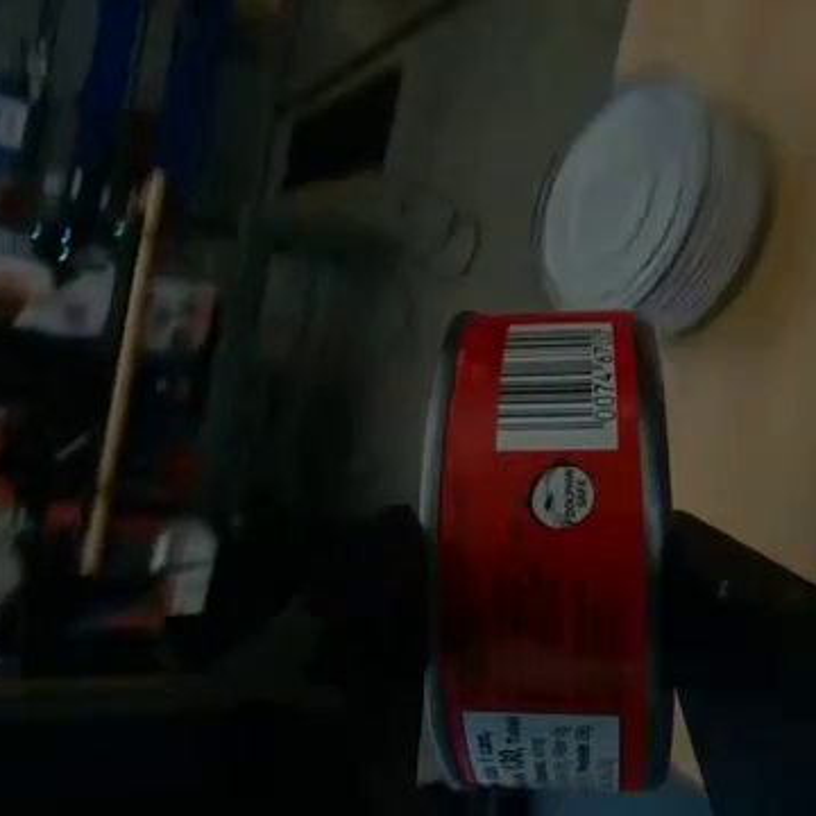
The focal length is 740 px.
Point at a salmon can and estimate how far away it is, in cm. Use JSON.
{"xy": [545, 463], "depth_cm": 9.3}
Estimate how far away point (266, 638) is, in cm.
6.7
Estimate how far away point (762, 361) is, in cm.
21.5
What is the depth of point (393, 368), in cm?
219.2
